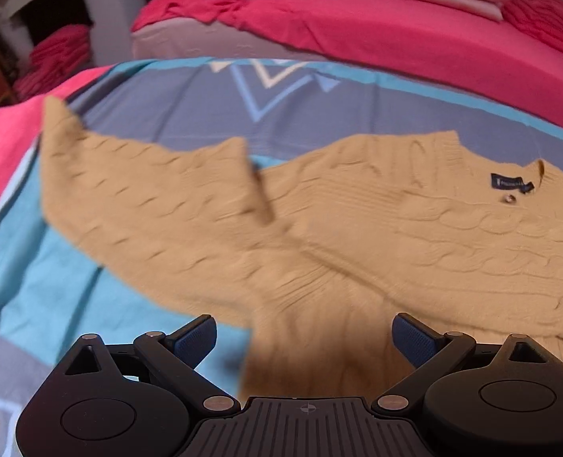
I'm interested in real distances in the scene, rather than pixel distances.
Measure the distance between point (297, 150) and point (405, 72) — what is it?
25.13 inches

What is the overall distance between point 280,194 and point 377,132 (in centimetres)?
13.9

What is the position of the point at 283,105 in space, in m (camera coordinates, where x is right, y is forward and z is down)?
(0.000, 0.339, -0.150)

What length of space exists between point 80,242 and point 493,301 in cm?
41.2

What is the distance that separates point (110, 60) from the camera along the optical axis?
4.983 feet

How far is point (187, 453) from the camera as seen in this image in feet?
0.138

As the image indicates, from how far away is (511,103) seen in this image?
0.648 metres

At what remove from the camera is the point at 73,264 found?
0.264 meters

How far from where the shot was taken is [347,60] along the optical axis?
2.386ft

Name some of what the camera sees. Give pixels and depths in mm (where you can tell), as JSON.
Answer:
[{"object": "dark label", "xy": [510, 182], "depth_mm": 267}, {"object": "red cover", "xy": [374, 26], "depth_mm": 630}, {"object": "red folded blanket", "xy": [540, 16]}, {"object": "tan cable-knit sweater", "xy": [334, 229]}]

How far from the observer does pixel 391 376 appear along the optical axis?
0.184 m

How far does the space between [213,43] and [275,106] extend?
24.16 inches

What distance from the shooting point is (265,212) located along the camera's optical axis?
24.1 centimetres

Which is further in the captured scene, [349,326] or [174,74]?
[174,74]

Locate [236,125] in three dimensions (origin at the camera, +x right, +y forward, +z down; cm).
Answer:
(-5.3, 32.9, -12.0)

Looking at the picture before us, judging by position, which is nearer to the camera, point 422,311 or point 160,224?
point 422,311

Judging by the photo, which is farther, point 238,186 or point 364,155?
point 364,155

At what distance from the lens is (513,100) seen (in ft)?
2.098
